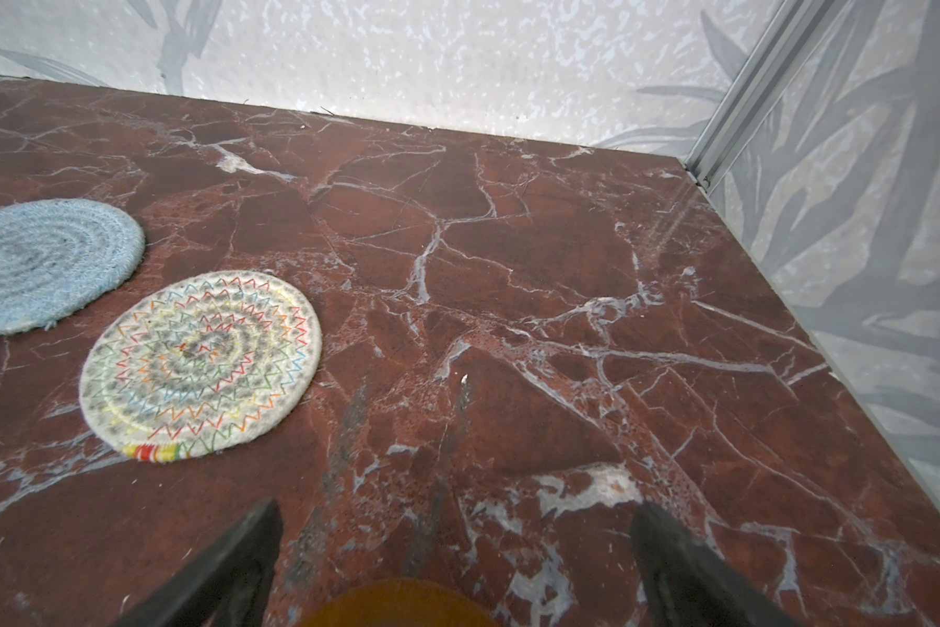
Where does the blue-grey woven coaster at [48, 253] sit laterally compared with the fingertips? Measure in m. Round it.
My estimate is 0.23 meters left.
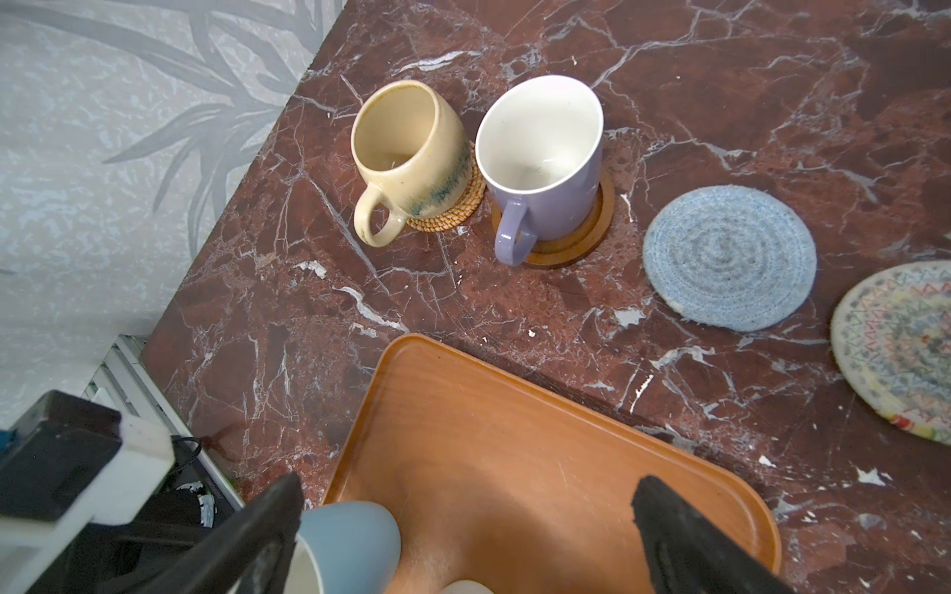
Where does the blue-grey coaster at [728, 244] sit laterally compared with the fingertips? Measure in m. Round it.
My estimate is 0.20 meters right.
